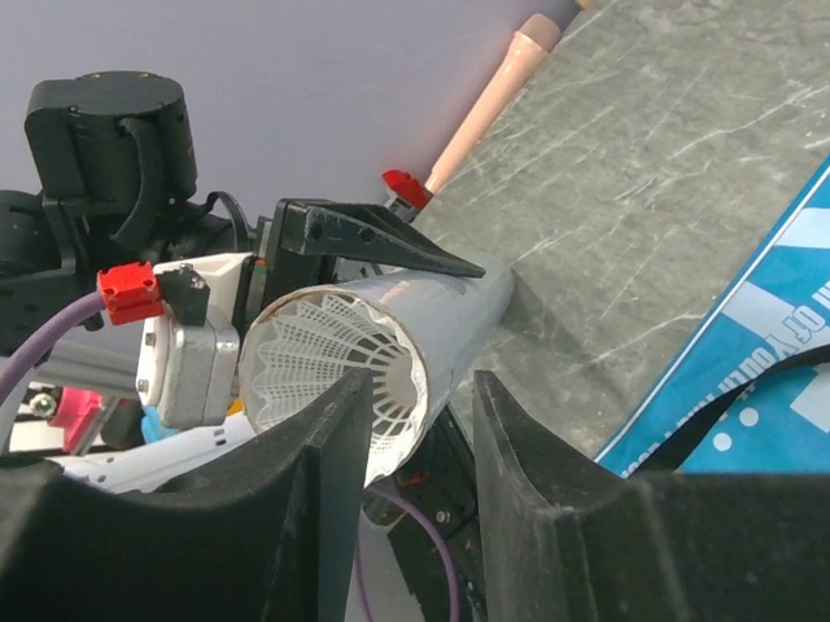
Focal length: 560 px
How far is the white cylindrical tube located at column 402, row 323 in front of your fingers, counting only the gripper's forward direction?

34 millimetres

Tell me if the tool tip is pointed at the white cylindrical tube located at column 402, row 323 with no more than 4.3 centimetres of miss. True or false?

true

